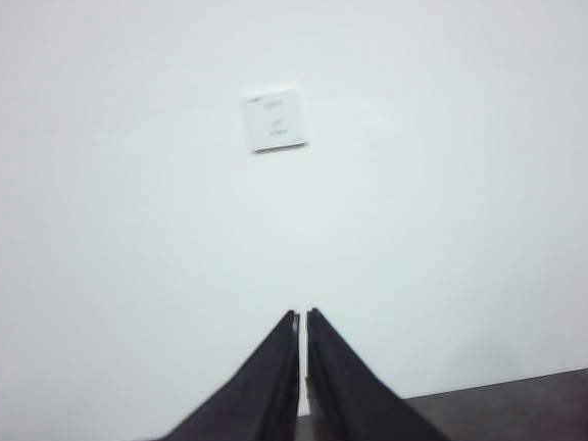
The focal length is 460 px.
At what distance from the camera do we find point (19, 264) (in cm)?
78.7

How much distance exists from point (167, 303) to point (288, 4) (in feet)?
1.778

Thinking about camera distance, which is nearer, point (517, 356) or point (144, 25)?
point (144, 25)

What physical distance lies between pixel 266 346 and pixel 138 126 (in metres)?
0.747

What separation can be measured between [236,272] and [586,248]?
0.617 meters

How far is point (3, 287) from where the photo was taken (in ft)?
2.585

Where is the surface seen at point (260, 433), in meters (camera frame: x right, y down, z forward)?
(-0.005, 0.033, 0.073)

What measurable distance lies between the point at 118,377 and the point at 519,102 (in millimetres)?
827

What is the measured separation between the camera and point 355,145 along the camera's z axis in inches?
30.91

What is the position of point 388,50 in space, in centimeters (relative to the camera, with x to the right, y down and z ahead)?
(15.9, -28.6, 77.2)

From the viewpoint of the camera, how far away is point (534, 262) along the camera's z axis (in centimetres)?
80.8

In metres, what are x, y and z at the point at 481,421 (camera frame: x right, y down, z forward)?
(0.299, 0.320, 0.741)

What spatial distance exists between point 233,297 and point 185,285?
3.29 inches

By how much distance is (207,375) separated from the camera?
2.670ft

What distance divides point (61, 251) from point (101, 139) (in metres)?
0.198

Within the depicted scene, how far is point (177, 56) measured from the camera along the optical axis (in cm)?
77.6

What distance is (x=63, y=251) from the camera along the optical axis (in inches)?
31.08

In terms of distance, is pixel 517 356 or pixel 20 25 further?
pixel 517 356

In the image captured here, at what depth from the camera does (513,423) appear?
72.3 cm

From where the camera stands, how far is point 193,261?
79.4 centimetres
